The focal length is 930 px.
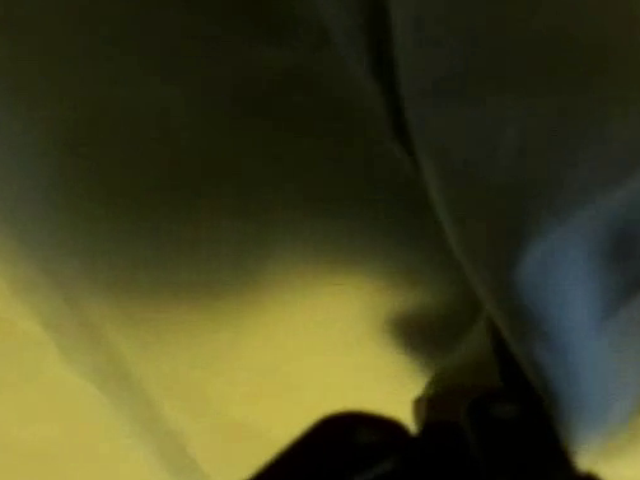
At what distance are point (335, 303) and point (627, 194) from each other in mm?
55

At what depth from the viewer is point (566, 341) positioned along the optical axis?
144 millimetres

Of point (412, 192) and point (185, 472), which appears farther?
point (185, 472)

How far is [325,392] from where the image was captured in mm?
180

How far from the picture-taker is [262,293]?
16.6cm

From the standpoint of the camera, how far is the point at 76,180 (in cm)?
15.6

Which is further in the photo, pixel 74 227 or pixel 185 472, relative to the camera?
pixel 185 472

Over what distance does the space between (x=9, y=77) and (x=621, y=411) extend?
11.1 cm

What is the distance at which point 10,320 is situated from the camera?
17.5 cm

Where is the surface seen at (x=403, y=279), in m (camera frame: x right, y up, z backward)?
(0.015, -0.007, -0.161)

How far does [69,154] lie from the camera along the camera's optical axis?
0.502 feet

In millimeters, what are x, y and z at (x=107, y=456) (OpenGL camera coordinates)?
(-43, -45, -197)

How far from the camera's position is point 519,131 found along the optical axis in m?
0.141

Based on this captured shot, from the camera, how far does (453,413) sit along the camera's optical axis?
5.35 inches

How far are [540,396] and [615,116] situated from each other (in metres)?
0.044

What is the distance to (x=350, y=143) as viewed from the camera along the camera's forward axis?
146mm

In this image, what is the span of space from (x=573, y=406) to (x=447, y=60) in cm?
5.9

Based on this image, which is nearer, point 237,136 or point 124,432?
point 237,136

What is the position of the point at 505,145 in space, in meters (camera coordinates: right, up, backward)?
(0.029, 0.014, -0.141)

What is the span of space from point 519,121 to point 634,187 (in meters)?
0.021

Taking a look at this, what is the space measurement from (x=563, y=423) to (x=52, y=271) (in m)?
0.091
